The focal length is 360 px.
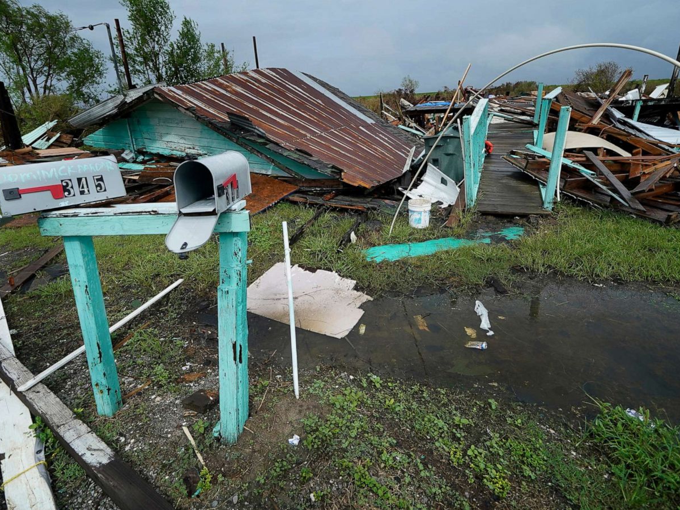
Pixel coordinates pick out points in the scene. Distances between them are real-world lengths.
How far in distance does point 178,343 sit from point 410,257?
3.27m

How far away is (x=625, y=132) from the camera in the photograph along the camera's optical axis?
412 inches

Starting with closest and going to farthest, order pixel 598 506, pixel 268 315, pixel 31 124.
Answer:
pixel 598 506 → pixel 268 315 → pixel 31 124

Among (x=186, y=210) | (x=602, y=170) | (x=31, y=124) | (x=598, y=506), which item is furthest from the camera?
(x=31, y=124)

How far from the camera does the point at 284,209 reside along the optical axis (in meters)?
7.35

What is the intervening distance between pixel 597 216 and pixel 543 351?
426 centimetres

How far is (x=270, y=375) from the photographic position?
3159 millimetres

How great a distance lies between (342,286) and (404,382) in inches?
68.9

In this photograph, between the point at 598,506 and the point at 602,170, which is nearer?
the point at 598,506

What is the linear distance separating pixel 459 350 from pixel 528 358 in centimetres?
60

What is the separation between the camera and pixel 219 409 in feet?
9.08

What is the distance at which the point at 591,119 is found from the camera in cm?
1052

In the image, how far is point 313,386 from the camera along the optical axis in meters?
3.01

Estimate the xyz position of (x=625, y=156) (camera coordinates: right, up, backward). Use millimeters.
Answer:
(6628, 2292, -8840)

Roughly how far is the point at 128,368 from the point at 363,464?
7.31ft

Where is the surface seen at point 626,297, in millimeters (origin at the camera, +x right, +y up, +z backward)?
(3275, -491, -4360)

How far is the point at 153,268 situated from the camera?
495cm

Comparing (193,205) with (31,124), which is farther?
(31,124)

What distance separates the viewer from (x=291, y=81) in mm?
10984

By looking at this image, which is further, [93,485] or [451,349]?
[451,349]

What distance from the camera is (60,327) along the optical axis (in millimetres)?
3763

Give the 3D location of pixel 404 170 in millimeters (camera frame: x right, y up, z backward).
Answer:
(1484, 1976, -8641)

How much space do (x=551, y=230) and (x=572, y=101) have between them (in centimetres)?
777
